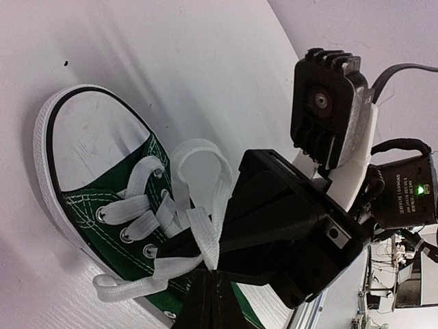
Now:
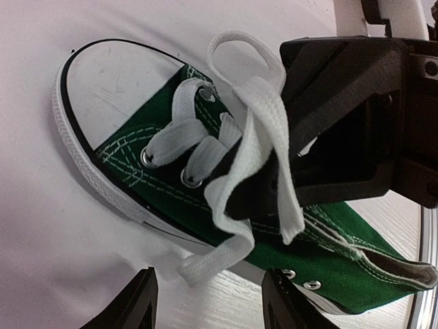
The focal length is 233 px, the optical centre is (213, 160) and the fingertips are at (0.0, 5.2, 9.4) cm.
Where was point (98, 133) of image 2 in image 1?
[69, 182]
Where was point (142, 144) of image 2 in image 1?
[99, 204]
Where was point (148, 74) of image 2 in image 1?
[120, 141]
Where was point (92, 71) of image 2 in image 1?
[78, 124]
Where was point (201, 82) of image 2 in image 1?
[157, 166]
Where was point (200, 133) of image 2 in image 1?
[144, 208]
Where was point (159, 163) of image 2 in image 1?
[108, 222]
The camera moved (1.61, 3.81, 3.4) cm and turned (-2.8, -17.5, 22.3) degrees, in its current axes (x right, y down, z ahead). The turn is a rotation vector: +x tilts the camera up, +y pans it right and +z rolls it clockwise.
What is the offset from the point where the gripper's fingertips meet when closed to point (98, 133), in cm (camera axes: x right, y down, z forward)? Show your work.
In image 1: (69, 182)
Lens distortion: too large to triangulate
Estimated depth ≈ 8.9 cm
Right of the camera ≈ -4.8 cm
Down from the camera ≈ -1.1 cm
Offset = (right, down, depth) − fingertips = (-4.8, -1.1, 8.9) − (0.0, 5.2, 9.4) = (-4.8, -6.3, -0.5) cm
If I closed now, would that point be between the fingertips? no
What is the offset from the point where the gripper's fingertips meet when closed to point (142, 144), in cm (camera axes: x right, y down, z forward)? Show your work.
In image 1: (99, 204)
Lens distortion: too large to triangulate
Estimated depth ≈ 9.0 cm
Right of the camera = (x − centre x) × depth ÷ focal length = (142 − 213) × 9.0 ÷ 233 = -2.7 cm
Down from the camera = (y − centre y) × depth ÷ focal length = (144 − 160) × 9.0 ÷ 233 = -0.6 cm
Offset = (right, down, depth) − fingertips = (-2.7, -0.6, 9.0) − (0.0, 5.2, 9.4) = (-2.7, -5.8, -0.4) cm
If I closed now, would that point be between the fingertips? no
